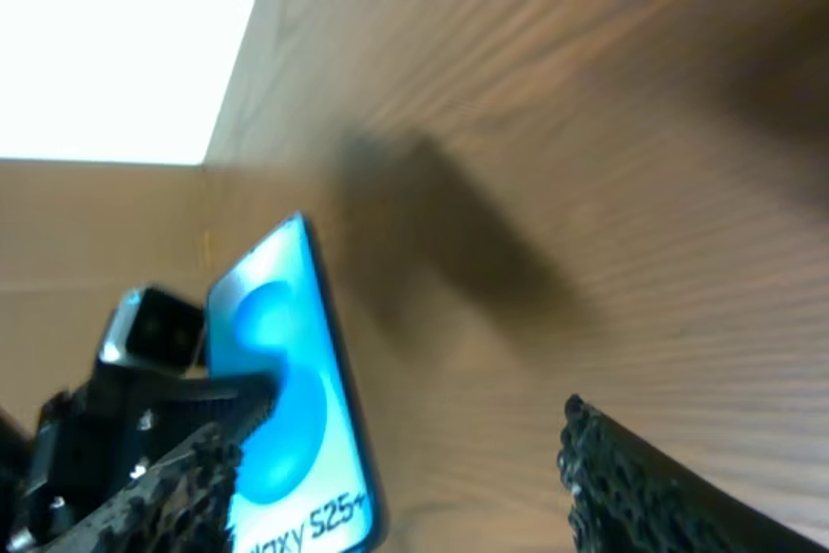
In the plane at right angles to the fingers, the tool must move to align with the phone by 2 cm to the left and 7 cm down.
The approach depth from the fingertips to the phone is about 5 cm.
